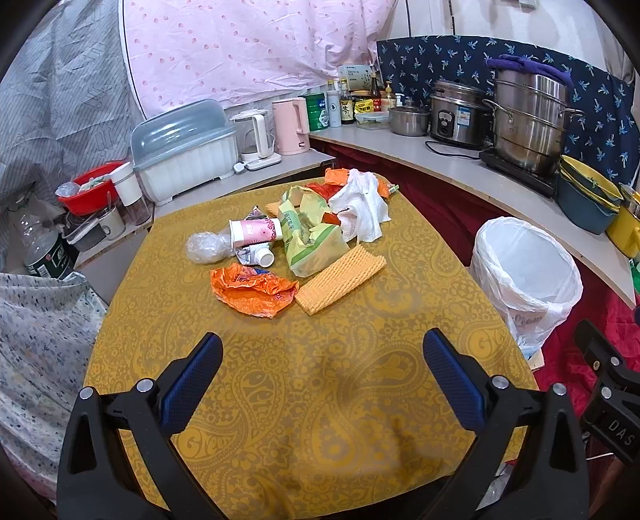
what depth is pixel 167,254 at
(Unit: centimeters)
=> 47.7
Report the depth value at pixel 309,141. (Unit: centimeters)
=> 98.5
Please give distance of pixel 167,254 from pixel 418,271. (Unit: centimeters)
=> 51.3
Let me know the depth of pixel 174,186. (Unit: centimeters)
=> 72.8
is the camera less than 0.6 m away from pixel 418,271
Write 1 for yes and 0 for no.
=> 1
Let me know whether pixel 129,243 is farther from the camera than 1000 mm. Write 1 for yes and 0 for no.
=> 0
